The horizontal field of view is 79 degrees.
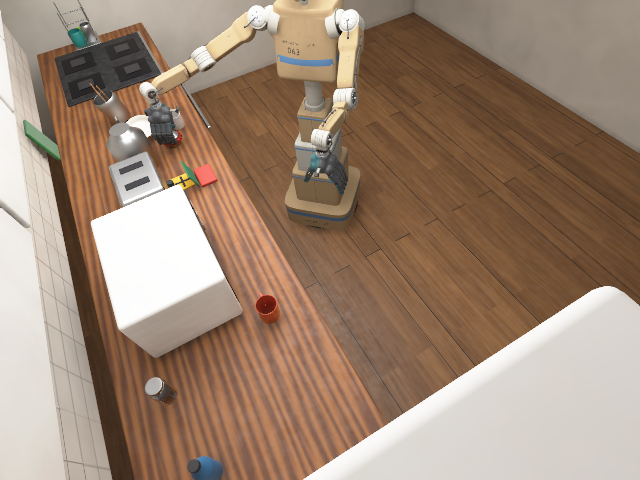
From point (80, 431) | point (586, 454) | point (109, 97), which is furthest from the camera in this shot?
point (109, 97)

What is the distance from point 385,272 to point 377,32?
10.601 feet

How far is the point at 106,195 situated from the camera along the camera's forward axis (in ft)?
6.739

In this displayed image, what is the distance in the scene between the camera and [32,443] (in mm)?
716

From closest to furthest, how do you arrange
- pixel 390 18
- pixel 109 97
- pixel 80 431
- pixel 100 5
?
pixel 80 431 → pixel 109 97 → pixel 100 5 → pixel 390 18

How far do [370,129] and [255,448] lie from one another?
2.923 m

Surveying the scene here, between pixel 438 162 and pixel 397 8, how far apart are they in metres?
2.481

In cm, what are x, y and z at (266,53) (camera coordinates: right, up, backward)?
(-57.6, 200.8, -420.4)

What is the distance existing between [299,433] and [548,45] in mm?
3817

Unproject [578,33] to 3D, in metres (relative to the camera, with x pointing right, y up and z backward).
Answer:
(2.112, 1.687, -3.190)

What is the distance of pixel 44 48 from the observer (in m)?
3.214

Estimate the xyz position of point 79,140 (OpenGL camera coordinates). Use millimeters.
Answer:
(-1438, 595, -2335)

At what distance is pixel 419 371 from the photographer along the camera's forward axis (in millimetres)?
2311

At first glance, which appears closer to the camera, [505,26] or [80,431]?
[80,431]

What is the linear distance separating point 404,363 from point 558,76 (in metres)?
2.980

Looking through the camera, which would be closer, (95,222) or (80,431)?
(80,431)

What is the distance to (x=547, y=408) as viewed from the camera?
17.5cm

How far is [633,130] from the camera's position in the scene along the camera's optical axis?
3.145 meters

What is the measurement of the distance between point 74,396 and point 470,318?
2127 millimetres

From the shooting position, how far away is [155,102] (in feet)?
6.584

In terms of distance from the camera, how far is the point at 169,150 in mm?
2225

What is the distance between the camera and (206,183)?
2026 millimetres

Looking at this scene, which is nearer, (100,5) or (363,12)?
(100,5)
